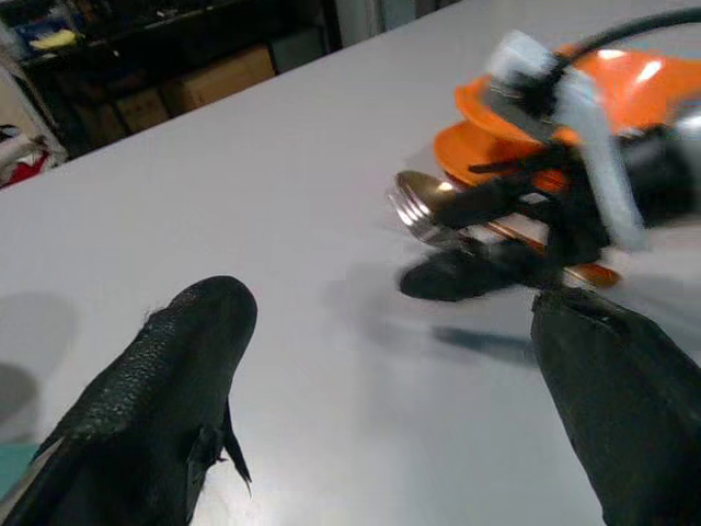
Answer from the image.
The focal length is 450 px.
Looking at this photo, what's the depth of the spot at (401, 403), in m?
0.244 m
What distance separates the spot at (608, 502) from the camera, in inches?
3.0 in
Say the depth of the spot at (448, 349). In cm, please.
26.6 cm
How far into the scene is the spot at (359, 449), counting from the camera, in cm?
22.8 cm
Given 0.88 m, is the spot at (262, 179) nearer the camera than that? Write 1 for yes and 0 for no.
1
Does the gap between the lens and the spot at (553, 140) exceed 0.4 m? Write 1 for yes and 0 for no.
0
